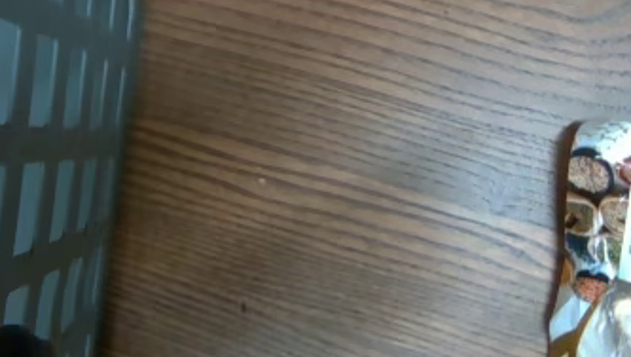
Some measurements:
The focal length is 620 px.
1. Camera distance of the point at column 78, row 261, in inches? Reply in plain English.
Measured from the camera, the point at column 78, row 261 is 9.6 inches away.
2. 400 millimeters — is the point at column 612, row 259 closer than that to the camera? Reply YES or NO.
YES
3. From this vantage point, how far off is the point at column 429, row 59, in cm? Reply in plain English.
The z-distance from the camera to the point at column 429, row 59 is 28.6 centimeters.
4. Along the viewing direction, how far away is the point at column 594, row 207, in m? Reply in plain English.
From the lens, the point at column 594, row 207 is about 0.261 meters away.
